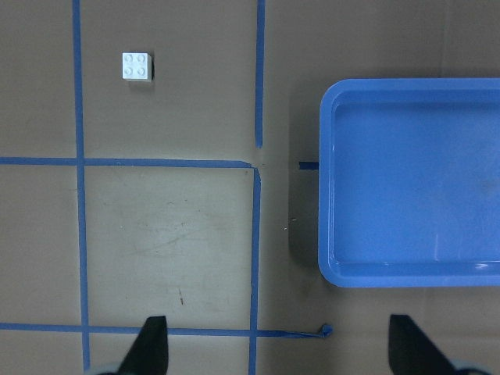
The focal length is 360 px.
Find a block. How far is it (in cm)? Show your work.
Position in the image: (137, 66)
Endpoints: (122, 67), (152, 67)
Apparent size = 152 - 122 = 30 px
Actual size: about 3.8 cm
Depth = focal length * actual size / apparent size = 360 * 3.8 / 30 = 45.6 cm
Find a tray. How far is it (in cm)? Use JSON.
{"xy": [327, 196], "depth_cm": 46.2}
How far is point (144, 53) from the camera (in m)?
0.47
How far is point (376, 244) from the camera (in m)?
0.50
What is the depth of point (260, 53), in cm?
47.6
